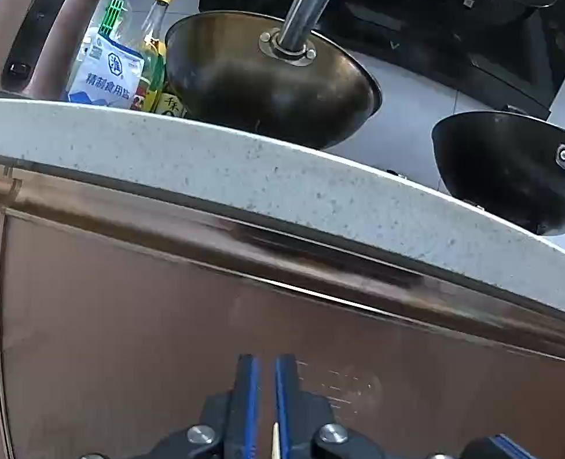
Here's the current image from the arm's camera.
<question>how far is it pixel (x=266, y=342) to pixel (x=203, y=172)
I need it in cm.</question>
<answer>roughly 10.9 centimeters</answer>
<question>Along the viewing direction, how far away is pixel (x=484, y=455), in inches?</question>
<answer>roughly 3.6 inches</answer>
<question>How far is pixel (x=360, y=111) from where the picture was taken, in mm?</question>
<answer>roughly 455 millimeters</answer>
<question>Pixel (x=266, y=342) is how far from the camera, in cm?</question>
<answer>roughly 21.0 centimeters</answer>
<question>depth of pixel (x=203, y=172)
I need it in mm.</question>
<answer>roughly 198 millimeters</answer>
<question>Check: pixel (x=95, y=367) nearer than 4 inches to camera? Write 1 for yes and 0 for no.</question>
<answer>0</answer>
